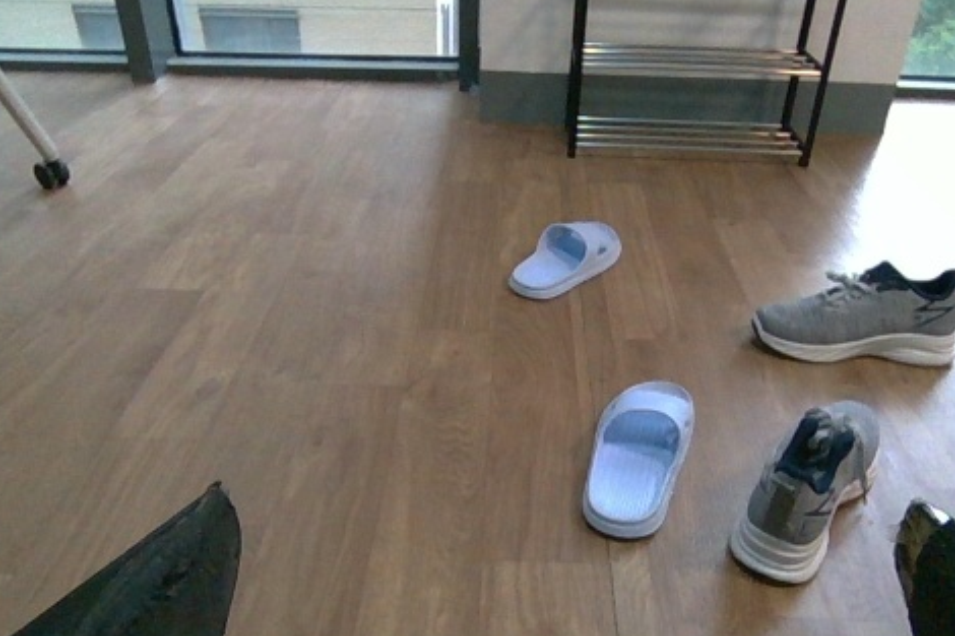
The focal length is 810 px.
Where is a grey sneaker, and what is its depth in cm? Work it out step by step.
Position in the image: (880, 315)
Endpoints: (862, 354), (865, 271)
Span in the image = √((865 − 862)² + (354 − 271)²) = 83 px
True span ≈ 10.7 cm
Distance = focal length × true span ÷ span in the image = 810 × 10.7 ÷ 83 = 104.4 cm
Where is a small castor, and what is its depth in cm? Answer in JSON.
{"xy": [53, 173], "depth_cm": 148.9}
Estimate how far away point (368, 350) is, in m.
1.054
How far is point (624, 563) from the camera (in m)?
0.760
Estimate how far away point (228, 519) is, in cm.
9.7
